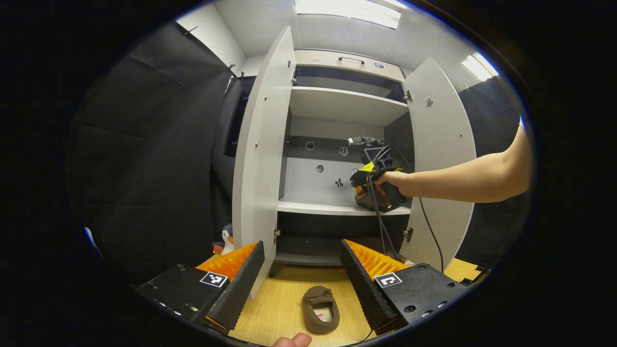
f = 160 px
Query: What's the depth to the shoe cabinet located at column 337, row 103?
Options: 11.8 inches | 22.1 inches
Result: 22.1 inches
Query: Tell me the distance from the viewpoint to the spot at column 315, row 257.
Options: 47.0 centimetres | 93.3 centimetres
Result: 47.0 centimetres
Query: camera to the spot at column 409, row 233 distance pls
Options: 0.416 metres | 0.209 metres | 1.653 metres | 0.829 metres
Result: 0.416 metres
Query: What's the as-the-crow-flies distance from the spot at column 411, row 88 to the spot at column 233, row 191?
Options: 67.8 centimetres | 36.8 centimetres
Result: 67.8 centimetres
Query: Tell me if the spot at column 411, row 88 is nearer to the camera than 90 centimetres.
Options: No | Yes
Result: Yes
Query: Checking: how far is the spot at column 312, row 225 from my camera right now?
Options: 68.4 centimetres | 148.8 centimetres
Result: 68.4 centimetres
